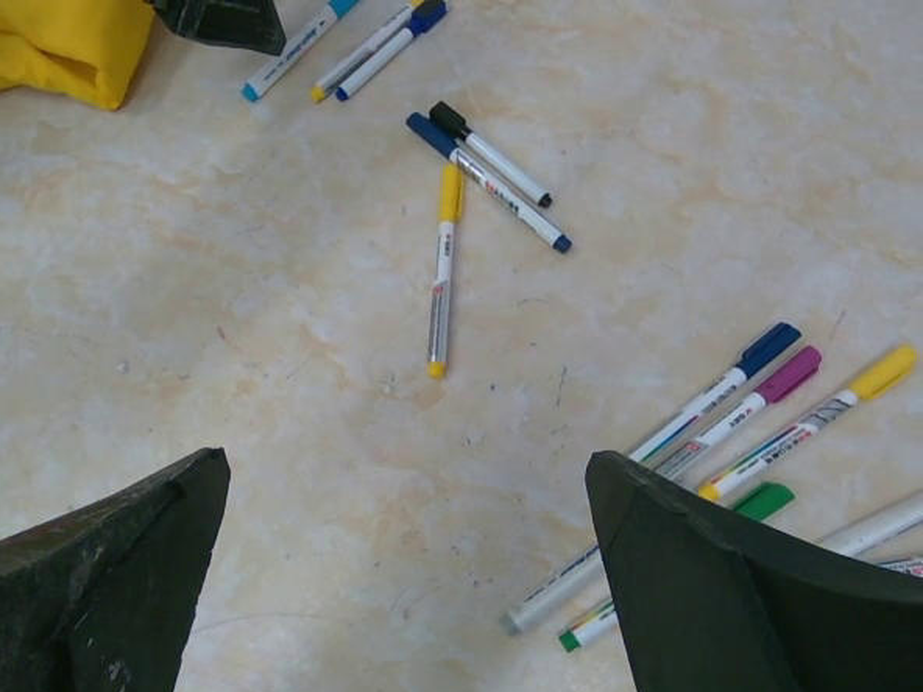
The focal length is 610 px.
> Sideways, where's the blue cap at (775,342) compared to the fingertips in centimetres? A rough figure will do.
right: 20 centimetres
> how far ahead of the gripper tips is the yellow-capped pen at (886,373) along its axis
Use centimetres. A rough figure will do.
13 centimetres
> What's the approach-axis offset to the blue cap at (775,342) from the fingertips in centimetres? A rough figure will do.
15 centimetres
